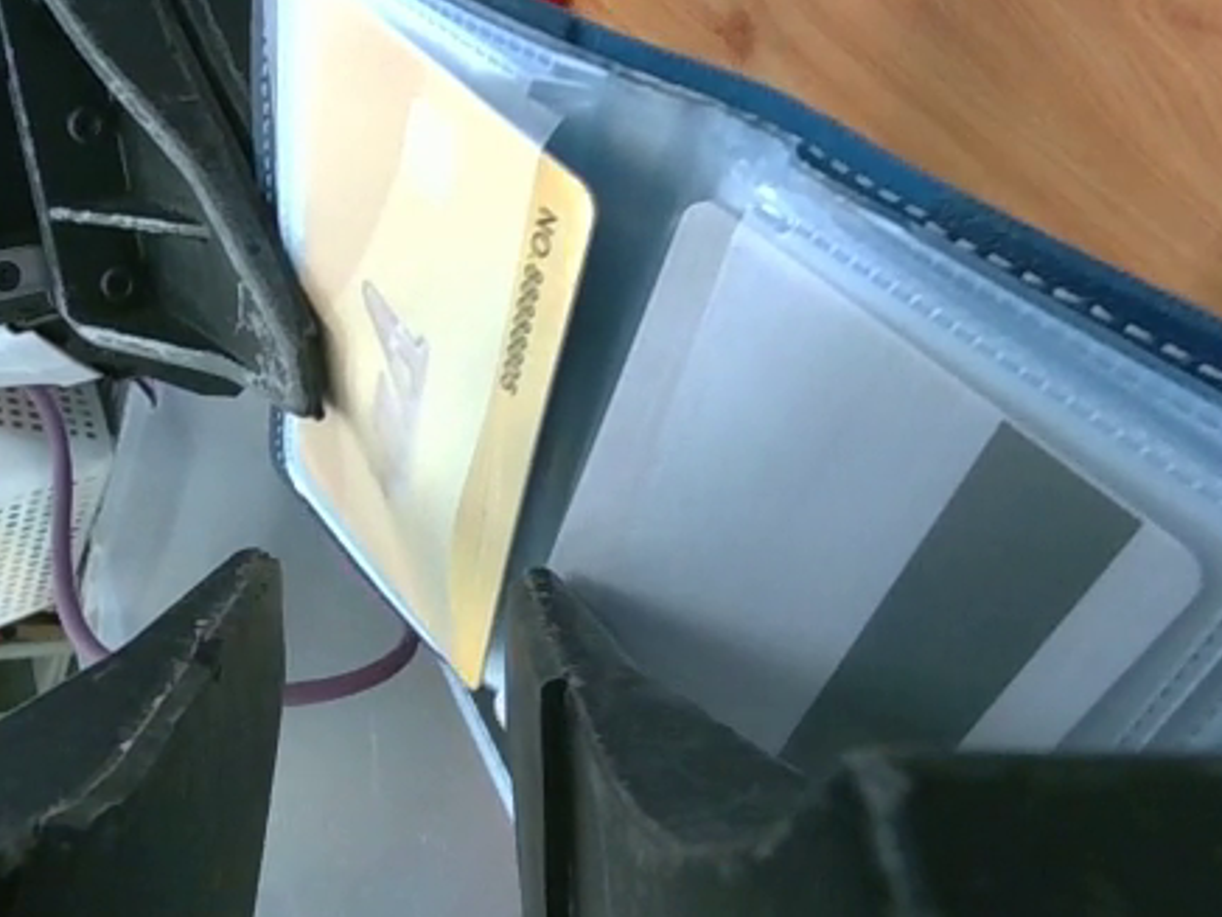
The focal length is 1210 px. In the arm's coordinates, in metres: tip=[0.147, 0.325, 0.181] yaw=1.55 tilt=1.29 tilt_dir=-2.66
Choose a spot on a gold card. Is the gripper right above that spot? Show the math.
Gold card: pixel (430, 208)
Where the gripper would land: (1153, 577)
Offset right in the picture ≈ 0.012 m (measured in the arm's xy plane; from this camera angle, the point appears left of the landing spot)
Offset up in the picture ≈ 0.044 m
Picture right, in the arm's axes = (cos(yaw), sin(yaw)) = (cos(1.55), sin(1.55)) = (0.021, 1.000)
Picture up, in the arm's axes = (-sin(yaw), cos(yaw)) = (-1.000, 0.021)
Move = offset right × picture right + offset up × picture up = 0.012 × (0.021, 1.000) + 0.044 × (-1.000, 0.021) = (-0.044, 0.013) m
Target = tip + move = (0.147, 0.325) + (-0.044, 0.013) = (0.103, 0.338) m
Length of the move = √((-0.044)² + 0.013²) = 0.046 m
Lined up (within 0.02 m)? 0.046 ≥ 0.02, so no
